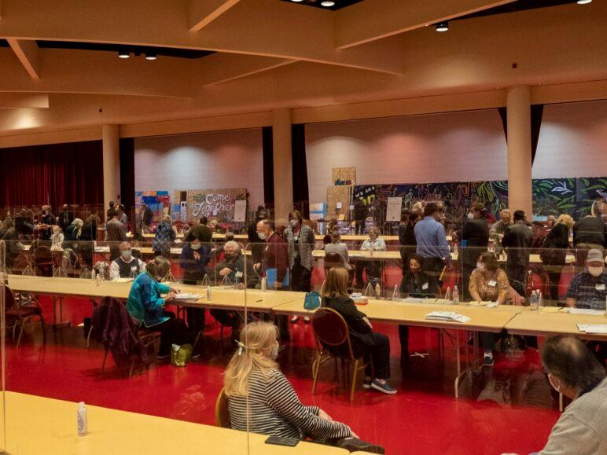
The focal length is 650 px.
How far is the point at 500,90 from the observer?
13825 millimetres

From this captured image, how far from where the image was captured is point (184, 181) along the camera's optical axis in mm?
18333

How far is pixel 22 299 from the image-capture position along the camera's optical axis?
24.7 feet

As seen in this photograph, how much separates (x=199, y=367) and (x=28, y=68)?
8775 mm

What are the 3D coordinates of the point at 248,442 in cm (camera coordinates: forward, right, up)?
(290, -25, -97)

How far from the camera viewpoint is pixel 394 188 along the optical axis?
1561 cm

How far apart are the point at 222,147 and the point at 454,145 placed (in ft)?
20.6

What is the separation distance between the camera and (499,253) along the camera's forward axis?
7.36 metres

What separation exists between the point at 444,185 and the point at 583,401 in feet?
41.8

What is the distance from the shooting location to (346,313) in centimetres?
577

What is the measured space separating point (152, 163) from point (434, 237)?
1211 centimetres

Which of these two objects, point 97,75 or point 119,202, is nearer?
point 97,75

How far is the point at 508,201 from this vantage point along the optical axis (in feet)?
45.8

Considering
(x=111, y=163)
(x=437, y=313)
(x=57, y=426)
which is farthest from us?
(x=111, y=163)

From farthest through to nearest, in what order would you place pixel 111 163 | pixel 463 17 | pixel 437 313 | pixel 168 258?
1. pixel 111 163
2. pixel 463 17
3. pixel 168 258
4. pixel 437 313

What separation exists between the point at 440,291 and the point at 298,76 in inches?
353

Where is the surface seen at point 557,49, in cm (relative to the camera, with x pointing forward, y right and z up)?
(1218, 467, 330)

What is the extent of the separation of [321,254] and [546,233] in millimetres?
4586

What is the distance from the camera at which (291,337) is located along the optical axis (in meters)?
7.89

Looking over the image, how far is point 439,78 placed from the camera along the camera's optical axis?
518 inches

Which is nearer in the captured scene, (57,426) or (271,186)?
(57,426)

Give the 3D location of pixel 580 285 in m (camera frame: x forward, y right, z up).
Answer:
(6.00, 2.51, -0.53)
